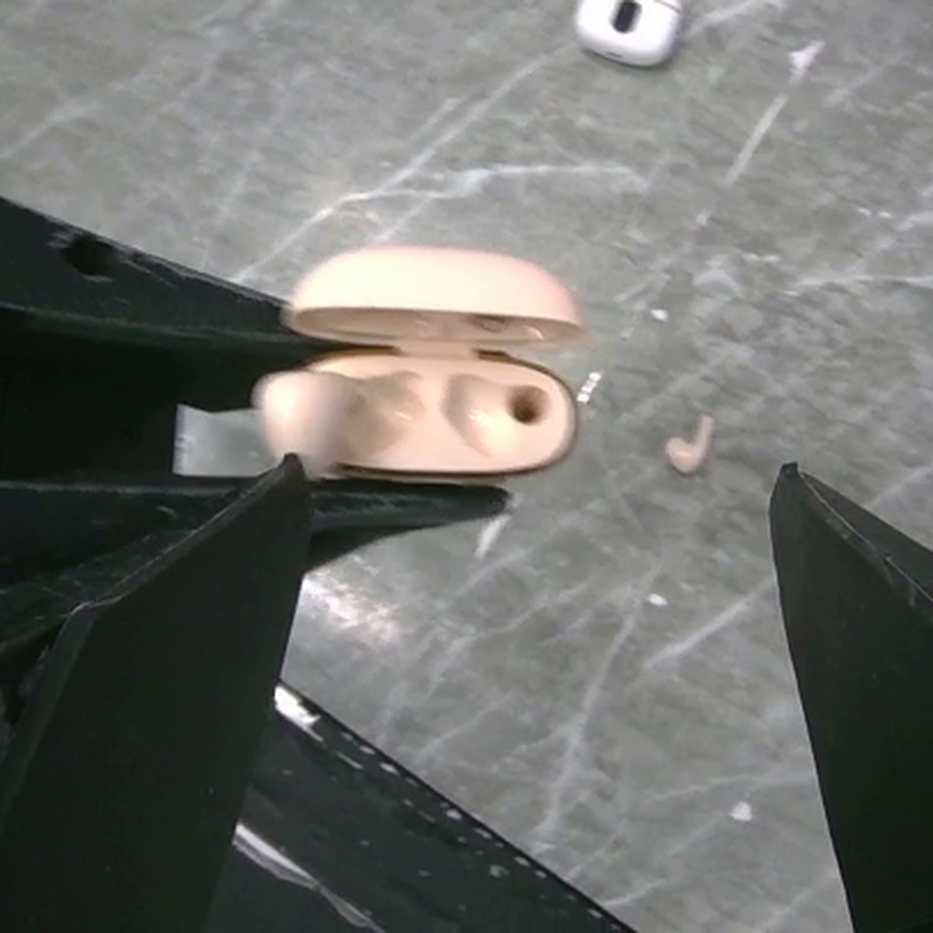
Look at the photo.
Input: Looking at this picture, how long is the lid at (x=379, y=292)? Reply in plain English.
Output: Based on the photo, the length of the lid at (x=379, y=292) is estimated at 4.8cm.
